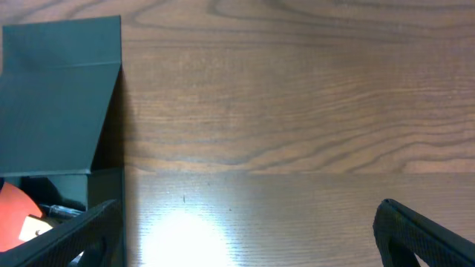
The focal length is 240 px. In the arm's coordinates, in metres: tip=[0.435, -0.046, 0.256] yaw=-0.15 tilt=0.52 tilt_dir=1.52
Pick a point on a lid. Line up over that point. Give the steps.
Lid: at (63, 60)
Where the gripper would land: (246, 171)
Error right in the picture ~ -0.300 m
Error up in the picture ~ 0.175 m
Picture right, in the arm's axes = (cos(yaw), sin(yaw)) = (cos(-0.15), sin(-0.15)) = (0.989, -0.149)
Picture up, in the arm's axes = (-sin(yaw), cos(yaw)) = (0.149, 0.989)
Move = error right * picture right + error up * picture up = -0.300 * (0.989, -0.149) + 0.175 * (0.149, 0.989) = (-0.271, 0.218) m
Goal = tip + move = (0.435, -0.046) + (-0.271, 0.218) = (0.164, 0.172) m
Length of the move = sqrt((-0.271)**2 + 0.218**2) = 0.348 m
Lined up before moving (within 0.02 m)? 0.348 >= 0.02, so no
